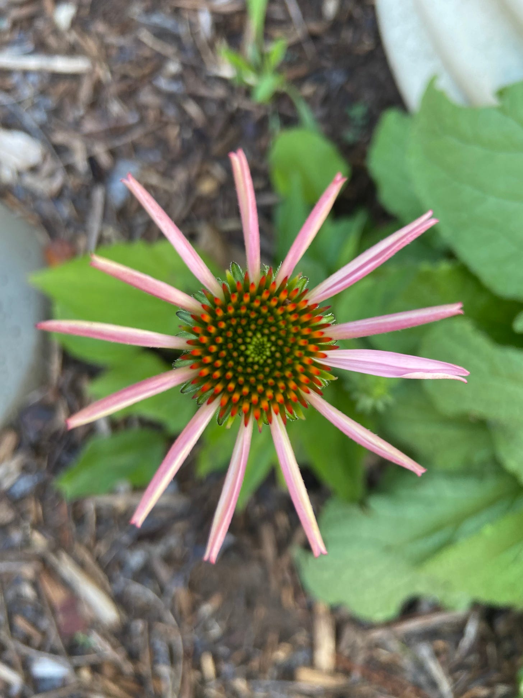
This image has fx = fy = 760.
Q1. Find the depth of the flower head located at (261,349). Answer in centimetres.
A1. 16.4 centimetres

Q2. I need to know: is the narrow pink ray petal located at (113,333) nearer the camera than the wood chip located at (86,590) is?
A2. yes

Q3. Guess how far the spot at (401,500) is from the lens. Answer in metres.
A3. 0.213 metres

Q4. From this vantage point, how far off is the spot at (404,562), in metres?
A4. 0.212 metres

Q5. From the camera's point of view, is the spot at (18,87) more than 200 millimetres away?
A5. yes

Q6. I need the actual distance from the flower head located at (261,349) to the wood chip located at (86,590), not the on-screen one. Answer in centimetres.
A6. 13.1 centimetres

